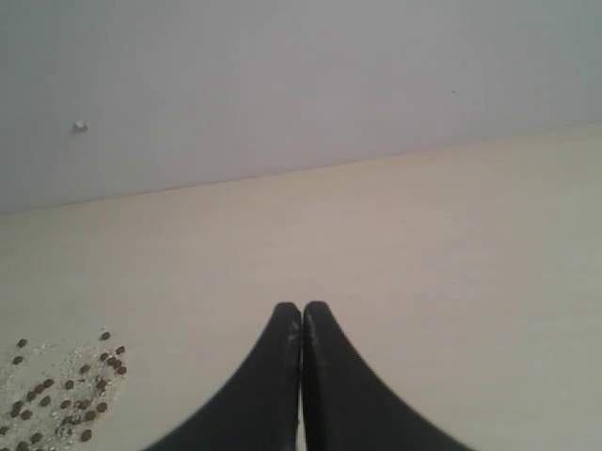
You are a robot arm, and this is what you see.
I'd like the distance from the camera to pixel [546, 168]. (Unit: cm) Reply in plain English. Pixel [546, 168] sits 56 centimetres from the camera.
Depth of pixel [303, 26] from the viewer in cm? Reply in plain English. From the viewpoint of this photo, pixel [303, 26] is 59 centimetres away.
Compare the depth of pixel [325, 419] and pixel [519, 104]; which is closer to the camera? Reply in plain English. Pixel [325, 419] and pixel [519, 104] differ in depth, and the closer of them is pixel [325, 419].
How far does the camera sit from pixel [274, 239] in cm? Reply in plain English. From the lens, pixel [274, 239] is about 55 centimetres away.
